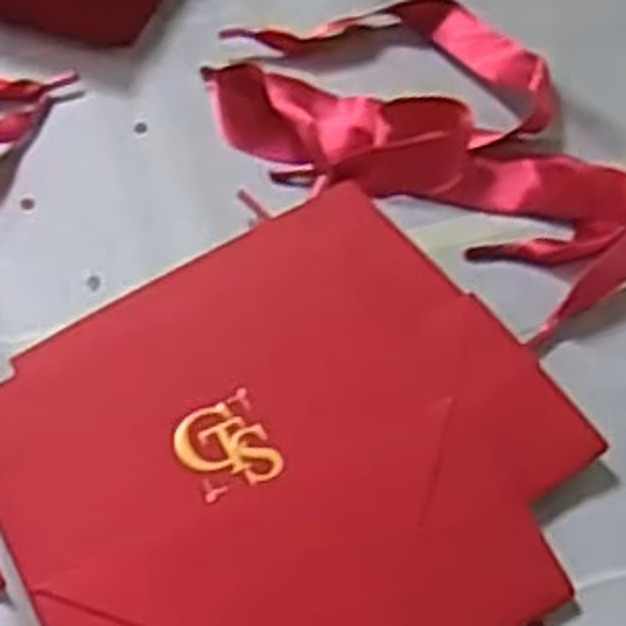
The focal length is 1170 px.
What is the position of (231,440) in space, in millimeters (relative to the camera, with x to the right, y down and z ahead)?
(-25, 39, 354)

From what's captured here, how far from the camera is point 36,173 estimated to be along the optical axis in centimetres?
46.2

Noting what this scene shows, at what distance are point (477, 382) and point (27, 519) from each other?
0.143 metres

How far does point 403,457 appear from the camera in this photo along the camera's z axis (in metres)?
0.348

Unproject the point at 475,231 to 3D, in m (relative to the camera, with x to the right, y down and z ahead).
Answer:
(0.061, -0.030, 0.444)

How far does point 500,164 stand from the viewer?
0.458 meters

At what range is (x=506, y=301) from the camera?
41.6 centimetres

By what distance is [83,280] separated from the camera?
1.384 ft

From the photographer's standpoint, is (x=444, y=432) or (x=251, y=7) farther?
(x=251, y=7)

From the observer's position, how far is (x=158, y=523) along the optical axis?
1.104 feet

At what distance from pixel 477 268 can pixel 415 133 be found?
0.067m

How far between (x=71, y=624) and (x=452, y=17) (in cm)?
31.9

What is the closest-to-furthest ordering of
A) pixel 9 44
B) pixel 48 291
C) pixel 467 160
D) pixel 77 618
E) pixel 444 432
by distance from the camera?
pixel 77 618, pixel 444 432, pixel 48 291, pixel 467 160, pixel 9 44

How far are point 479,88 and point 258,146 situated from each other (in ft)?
0.323

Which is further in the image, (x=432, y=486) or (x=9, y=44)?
(x=9, y=44)

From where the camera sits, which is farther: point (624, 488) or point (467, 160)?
point (467, 160)

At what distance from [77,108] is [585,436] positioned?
0.250 m

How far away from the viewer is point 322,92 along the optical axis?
0.491 metres

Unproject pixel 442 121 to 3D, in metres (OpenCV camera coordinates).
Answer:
(0.050, -0.074, 0.463)

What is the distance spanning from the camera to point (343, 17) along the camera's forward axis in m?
0.519

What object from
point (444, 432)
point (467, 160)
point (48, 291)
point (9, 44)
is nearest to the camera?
point (444, 432)

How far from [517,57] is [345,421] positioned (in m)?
0.209

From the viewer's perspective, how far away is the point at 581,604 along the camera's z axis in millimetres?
339
